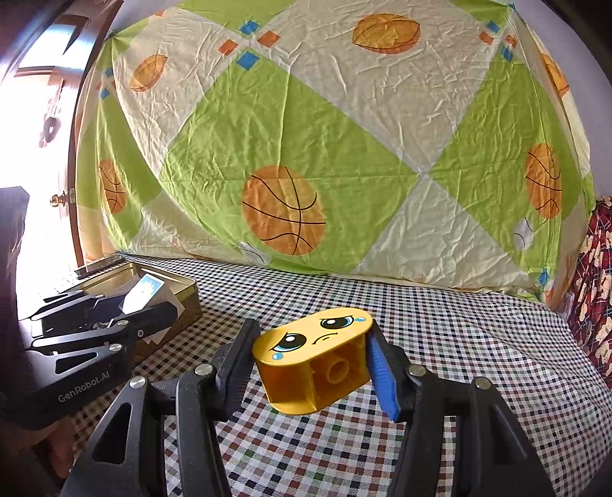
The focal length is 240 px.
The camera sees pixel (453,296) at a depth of 37cm.
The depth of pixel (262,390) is 20cm.
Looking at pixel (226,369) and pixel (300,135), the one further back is pixel (300,135).
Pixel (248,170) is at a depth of 39cm.
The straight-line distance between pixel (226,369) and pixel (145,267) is 37cm.
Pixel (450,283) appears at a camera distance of 39cm.
